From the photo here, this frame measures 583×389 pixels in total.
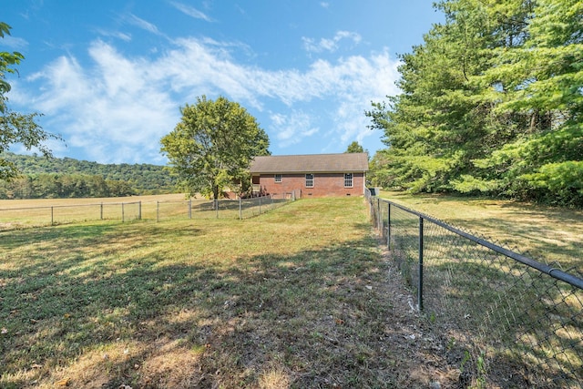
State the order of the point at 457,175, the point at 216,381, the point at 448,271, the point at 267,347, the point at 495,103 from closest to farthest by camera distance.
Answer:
the point at 216,381 < the point at 267,347 < the point at 448,271 < the point at 495,103 < the point at 457,175

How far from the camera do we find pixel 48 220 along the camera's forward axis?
1678 centimetres

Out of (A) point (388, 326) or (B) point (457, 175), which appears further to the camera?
(B) point (457, 175)

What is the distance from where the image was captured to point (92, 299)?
4281 millimetres

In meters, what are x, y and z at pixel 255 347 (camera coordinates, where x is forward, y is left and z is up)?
(2.94, 0.39, -1.66)

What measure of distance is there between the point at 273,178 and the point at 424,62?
59.8 feet

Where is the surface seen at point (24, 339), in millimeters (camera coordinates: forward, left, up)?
(3145, 3099, -1679)

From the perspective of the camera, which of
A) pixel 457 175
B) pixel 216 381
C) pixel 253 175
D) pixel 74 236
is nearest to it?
pixel 216 381

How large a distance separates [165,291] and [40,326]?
1533 mm

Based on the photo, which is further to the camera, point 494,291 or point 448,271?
point 448,271

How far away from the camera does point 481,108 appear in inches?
609

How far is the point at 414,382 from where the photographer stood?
2.41 m

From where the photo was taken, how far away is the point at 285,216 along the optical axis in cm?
1474

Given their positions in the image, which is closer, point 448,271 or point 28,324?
point 28,324

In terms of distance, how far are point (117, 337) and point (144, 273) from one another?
2510 mm

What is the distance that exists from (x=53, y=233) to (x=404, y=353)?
13.8m

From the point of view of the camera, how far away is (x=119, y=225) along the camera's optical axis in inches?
537

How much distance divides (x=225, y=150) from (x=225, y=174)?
2.26 metres

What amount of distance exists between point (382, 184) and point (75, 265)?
42.7m

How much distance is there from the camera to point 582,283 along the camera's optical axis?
128 cm

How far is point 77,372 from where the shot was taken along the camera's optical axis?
258 cm

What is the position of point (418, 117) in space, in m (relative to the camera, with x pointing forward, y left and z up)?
(20.08, -9.41, 5.66)

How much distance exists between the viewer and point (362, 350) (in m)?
2.88
